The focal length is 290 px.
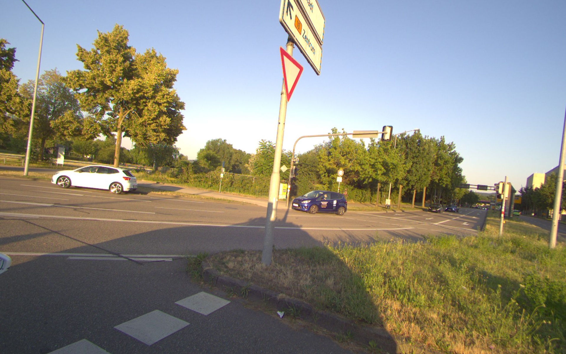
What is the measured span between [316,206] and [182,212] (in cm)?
969

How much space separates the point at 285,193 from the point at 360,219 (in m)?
9.73

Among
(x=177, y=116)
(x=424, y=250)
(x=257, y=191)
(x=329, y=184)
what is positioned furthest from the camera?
(x=329, y=184)

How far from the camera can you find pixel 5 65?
20695 mm

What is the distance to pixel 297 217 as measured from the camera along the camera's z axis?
611 inches

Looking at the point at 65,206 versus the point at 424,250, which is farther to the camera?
the point at 65,206

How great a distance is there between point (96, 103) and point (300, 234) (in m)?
18.4

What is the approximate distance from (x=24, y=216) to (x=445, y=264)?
9941 mm

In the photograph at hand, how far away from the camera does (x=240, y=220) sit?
457 inches

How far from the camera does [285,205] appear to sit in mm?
23593

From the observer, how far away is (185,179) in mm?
34900

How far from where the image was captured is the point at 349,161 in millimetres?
37283

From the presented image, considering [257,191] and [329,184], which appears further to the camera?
[329,184]

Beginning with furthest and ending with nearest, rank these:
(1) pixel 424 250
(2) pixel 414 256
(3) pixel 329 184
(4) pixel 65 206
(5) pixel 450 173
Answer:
1. (5) pixel 450 173
2. (3) pixel 329 184
3. (4) pixel 65 206
4. (1) pixel 424 250
5. (2) pixel 414 256

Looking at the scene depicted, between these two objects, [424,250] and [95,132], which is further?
[95,132]

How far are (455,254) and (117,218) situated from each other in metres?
9.28

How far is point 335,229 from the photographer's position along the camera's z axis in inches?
490

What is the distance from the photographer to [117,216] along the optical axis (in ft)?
29.1

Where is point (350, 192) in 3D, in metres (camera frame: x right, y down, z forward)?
(9.27, 1.04, 40.38)

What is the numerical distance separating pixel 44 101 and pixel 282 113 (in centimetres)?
3020

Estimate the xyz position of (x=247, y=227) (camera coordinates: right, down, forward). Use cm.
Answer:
(-127, 141, 1012)

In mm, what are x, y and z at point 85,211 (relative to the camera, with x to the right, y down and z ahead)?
(-6197, 802, 9046)

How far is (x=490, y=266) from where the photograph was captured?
6708 millimetres
